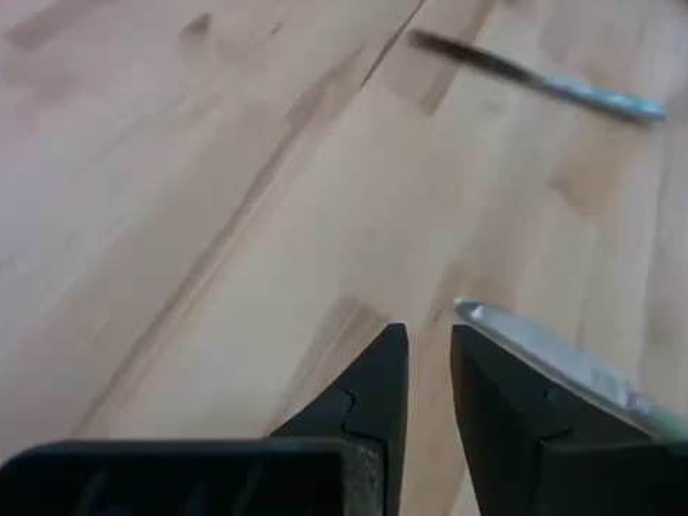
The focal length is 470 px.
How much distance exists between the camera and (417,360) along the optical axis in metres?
0.21

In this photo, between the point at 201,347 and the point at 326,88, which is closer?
the point at 201,347

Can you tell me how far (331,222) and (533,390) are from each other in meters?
0.17

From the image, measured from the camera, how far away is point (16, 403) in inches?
6.35

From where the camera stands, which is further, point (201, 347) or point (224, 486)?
point (201, 347)

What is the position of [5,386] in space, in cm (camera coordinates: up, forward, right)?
(-4.2, 16.2, -11.1)

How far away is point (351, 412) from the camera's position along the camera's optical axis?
0.212 feet

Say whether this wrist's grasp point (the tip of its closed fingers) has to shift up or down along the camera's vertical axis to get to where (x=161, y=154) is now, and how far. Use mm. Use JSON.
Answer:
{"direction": "up", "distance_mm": 66}

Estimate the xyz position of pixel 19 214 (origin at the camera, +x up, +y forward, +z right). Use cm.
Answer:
(1.6, 18.4, -12.0)

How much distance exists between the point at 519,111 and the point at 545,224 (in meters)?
0.09

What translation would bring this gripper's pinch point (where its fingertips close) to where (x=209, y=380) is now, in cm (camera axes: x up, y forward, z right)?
(-2.7, 7.5, -7.1)

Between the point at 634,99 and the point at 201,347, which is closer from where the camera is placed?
the point at 201,347

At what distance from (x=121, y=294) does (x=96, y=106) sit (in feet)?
0.28

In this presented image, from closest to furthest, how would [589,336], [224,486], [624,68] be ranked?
1. [224,486]
2. [589,336]
3. [624,68]

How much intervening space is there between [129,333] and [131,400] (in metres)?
0.03

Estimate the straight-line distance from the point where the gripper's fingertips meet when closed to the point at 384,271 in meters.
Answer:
0.12

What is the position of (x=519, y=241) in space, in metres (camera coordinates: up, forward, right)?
(0.010, 0.263, 0.103)

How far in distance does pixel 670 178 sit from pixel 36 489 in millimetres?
427

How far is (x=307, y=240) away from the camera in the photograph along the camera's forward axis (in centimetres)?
21.8

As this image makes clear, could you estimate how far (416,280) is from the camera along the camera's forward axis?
23.0 centimetres

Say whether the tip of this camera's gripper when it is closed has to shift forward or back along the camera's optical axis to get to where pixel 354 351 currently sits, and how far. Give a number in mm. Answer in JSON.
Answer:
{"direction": "forward", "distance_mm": 97}

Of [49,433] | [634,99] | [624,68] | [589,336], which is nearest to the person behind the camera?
[49,433]

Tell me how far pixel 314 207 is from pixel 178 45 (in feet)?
0.34

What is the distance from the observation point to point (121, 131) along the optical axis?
209 millimetres

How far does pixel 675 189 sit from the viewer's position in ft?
1.12

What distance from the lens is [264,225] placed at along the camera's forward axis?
0.21 metres

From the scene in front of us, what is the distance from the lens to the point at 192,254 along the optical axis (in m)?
0.20
